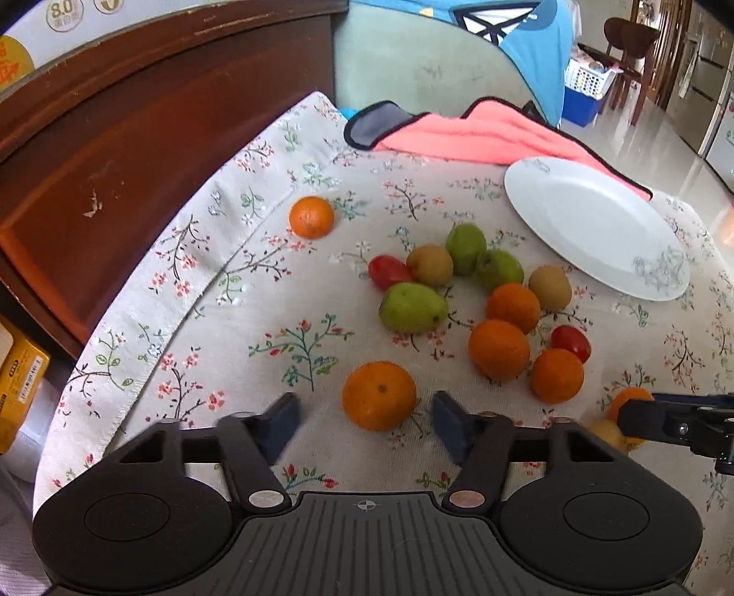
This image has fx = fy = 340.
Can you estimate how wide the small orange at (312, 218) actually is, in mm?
32 mm or so.
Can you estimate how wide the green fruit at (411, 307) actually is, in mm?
37 mm or so.
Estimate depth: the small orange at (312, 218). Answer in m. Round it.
It's roughly 0.23 m from the lens.
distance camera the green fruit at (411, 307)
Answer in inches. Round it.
The camera is 7 in from the green fruit at (411, 307).
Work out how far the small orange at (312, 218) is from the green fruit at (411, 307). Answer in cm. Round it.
About 10 cm.
